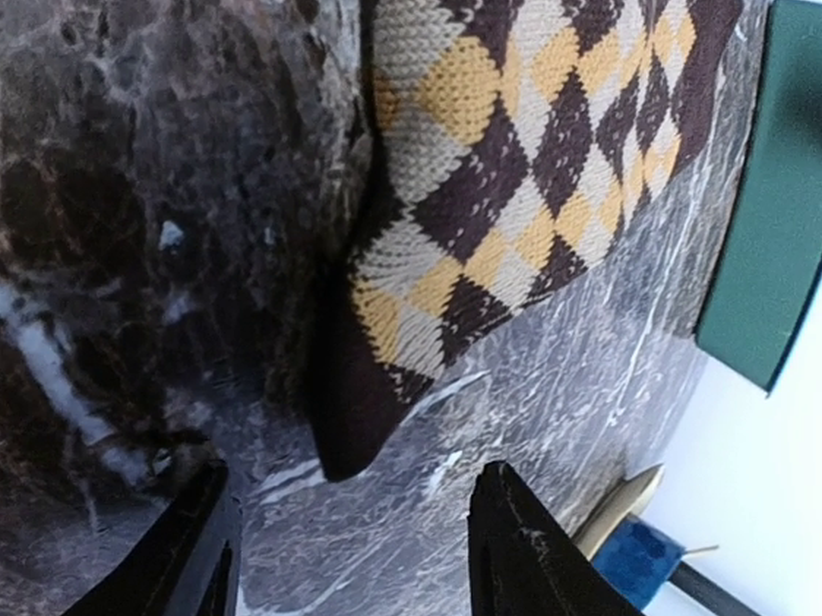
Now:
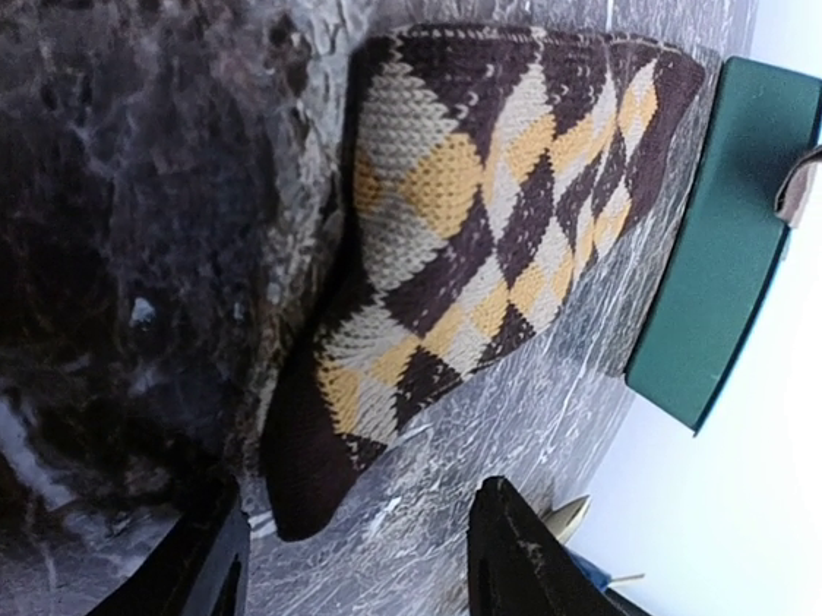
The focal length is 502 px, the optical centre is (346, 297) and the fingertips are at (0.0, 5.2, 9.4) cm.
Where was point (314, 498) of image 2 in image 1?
[358, 431]
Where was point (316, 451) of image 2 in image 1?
[357, 380]
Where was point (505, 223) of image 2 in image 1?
[538, 141]
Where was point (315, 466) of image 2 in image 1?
[356, 396]
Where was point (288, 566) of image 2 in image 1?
[344, 521]
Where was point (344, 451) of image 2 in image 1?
[387, 382]
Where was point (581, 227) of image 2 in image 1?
[628, 160]
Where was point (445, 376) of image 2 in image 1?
[493, 309]
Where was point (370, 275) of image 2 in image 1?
[397, 189]
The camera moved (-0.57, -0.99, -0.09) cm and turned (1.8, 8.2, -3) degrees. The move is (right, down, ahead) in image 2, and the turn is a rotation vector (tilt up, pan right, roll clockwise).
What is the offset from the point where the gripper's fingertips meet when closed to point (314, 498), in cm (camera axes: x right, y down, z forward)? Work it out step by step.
In image 1: (358, 431)
Lens distortion: too large to triangulate
Depth ~ 8.8 cm
Right of the camera ~ -0.6 cm
Down from the camera ~ 3.7 cm
Offset = (right, down, depth) - fingertips = (-0.6, 3.7, 8.8) - (0.0, 5.2, 9.4) = (-0.6, -1.5, -0.6) cm
Would the fingertips close on that exact spot? maybe
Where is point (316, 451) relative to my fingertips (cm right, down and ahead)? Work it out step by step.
In image 1: (357, 380)
Lens distortion: too large to triangulate
Depth ~ 8.6 cm
Right of the camera = (x - centre x) * depth / focal length = (316 - 346) * 8.6 / 502 = -0.5 cm
Down from the camera = (y - centre y) * depth / focal length = (451 - 297) * 8.6 / 502 = 2.6 cm
Offset = (right, down, depth) - fingertips = (-0.5, 2.6, 8.6) - (0.0, 5.2, 9.4) = (-0.5, -2.6, -0.8) cm
Would the fingertips close on that exact spot? no
